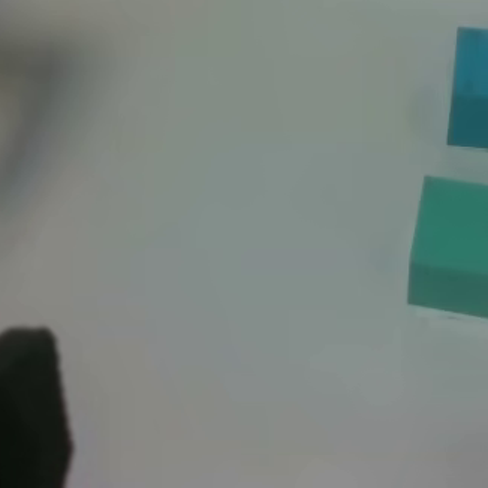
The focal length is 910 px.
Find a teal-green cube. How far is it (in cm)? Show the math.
Location: (467, 222)
Edge pixels: (456, 311), (476, 184)
Span in the image = sqrt((476 - 456)^2 + (311 - 184)^2) = 129 px
Actual span ≈ 5.3 cm
Depth = focal length * actual span / span in the image = 910 * 5.3 / 129 = 37.4 cm
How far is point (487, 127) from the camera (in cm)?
41.8
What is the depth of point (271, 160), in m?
0.431
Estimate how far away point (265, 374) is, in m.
0.366
